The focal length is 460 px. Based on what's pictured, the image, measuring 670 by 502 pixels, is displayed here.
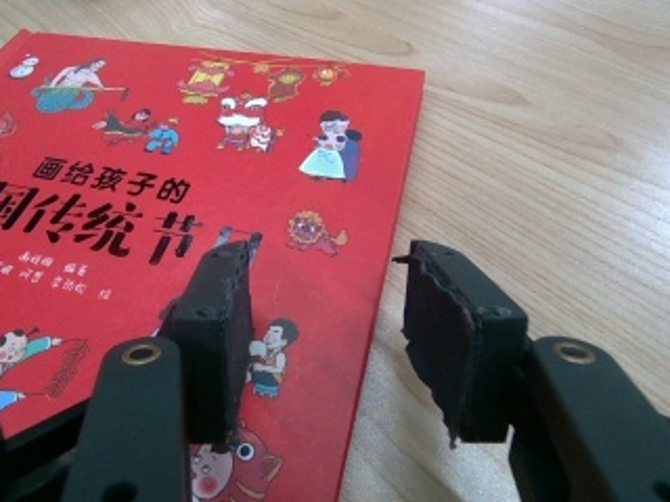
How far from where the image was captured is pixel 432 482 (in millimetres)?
101

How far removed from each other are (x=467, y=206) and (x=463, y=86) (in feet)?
0.195

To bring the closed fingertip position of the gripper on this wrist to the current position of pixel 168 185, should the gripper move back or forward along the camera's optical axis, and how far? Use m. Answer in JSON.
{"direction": "forward", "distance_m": 0.023}

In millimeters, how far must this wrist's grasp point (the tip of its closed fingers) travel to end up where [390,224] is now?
27

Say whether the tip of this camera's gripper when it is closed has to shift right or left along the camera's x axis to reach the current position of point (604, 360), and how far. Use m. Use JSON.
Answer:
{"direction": "right", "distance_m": 0.040}

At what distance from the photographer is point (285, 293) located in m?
0.115

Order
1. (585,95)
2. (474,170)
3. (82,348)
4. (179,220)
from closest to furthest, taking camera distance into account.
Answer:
(82,348) → (179,220) → (474,170) → (585,95)

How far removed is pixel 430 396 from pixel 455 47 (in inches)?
5.78

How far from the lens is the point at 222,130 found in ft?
0.489

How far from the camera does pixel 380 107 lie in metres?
0.155

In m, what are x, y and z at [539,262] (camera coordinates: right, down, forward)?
(0.057, 0.003, 0.134)

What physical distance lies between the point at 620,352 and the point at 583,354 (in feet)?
0.202

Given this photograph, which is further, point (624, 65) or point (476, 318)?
point (624, 65)

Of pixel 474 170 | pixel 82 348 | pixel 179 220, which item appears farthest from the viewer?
pixel 474 170

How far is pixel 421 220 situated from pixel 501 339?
2.96 inches

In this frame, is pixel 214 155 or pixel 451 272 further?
pixel 214 155

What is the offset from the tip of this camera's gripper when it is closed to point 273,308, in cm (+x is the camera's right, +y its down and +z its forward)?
(-1.4, 0.8, 0.0)

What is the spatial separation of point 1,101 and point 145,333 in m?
0.123

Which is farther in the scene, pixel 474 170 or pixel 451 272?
pixel 474 170

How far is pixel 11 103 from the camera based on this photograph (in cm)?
15.9

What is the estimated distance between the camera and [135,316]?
11.0 cm

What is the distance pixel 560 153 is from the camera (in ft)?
0.518

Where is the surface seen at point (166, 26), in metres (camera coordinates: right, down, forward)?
(-0.079, -0.106, 0.206)

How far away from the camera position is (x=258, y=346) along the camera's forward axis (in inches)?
4.21

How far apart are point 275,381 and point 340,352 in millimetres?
17

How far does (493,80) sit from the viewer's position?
180 millimetres

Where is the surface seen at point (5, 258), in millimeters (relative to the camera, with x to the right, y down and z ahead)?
(-93, 2, 120)
